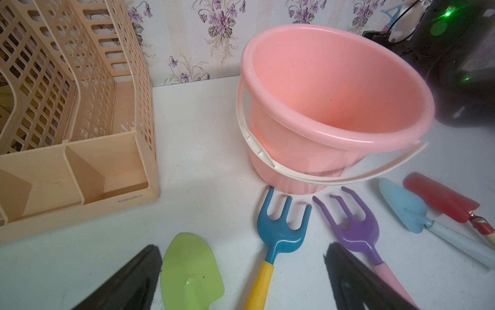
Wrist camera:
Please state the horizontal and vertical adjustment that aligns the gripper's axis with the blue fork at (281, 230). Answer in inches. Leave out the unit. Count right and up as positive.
[2.1, -4.8]
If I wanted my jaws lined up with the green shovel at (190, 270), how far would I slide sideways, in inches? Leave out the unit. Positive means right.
-2.8
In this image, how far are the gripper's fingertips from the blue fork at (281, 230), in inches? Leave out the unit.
7.0
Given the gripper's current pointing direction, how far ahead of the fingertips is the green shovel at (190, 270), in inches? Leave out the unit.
3.0
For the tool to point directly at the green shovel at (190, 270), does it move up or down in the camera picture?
down
